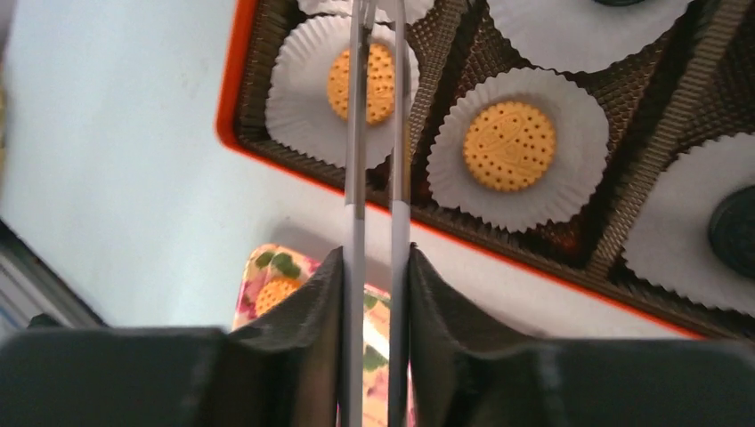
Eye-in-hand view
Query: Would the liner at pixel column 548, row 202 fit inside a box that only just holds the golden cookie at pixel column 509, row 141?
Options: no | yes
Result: no
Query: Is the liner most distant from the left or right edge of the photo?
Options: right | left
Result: left
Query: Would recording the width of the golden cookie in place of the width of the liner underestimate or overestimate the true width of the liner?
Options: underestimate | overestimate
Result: underestimate
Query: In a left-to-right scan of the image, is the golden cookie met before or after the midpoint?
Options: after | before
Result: after
